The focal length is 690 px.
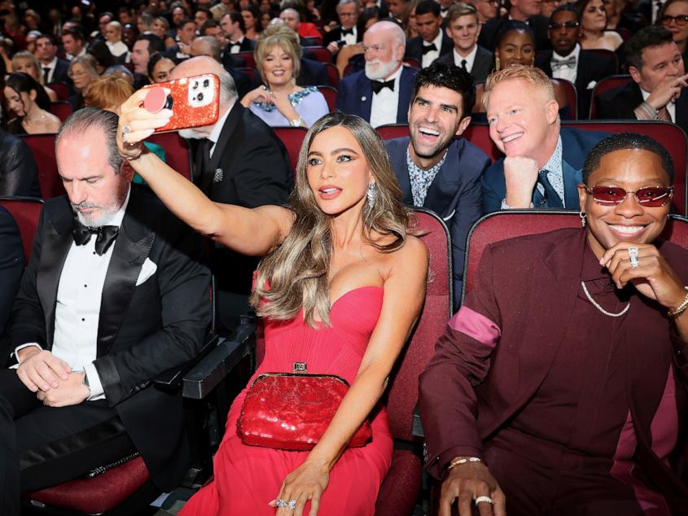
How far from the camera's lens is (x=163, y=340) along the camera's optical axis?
2.01m

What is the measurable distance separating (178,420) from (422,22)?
430cm

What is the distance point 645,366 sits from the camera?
1576 mm

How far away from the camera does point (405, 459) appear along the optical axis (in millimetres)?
1801

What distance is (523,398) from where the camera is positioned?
1.65 metres

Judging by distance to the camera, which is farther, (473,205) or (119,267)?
(473,205)

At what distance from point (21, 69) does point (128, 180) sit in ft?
14.5

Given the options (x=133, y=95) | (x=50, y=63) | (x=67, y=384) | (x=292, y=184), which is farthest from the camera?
(x=50, y=63)

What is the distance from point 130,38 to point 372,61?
6.11 meters

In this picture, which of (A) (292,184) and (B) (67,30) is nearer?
(A) (292,184)

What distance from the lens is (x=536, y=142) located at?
7.86 feet

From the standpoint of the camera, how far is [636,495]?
1531 mm

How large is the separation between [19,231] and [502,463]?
1.71 m

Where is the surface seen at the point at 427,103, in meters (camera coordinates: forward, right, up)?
(2.63, 0.31, 0.58)

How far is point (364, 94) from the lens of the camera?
13.4 feet

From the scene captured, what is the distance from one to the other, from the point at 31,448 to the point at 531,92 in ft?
6.32

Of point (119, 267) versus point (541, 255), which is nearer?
point (541, 255)

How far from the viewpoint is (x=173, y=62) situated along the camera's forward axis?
4747 mm

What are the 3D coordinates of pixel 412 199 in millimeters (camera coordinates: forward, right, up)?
(2615, 257, 219)

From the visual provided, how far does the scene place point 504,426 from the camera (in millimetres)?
1712

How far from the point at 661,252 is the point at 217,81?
3.52 feet

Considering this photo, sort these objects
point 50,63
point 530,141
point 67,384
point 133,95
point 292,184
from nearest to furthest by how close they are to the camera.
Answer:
point 133,95, point 67,384, point 530,141, point 292,184, point 50,63

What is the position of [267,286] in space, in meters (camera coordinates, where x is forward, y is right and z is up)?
(1.95, -0.22, -0.08)
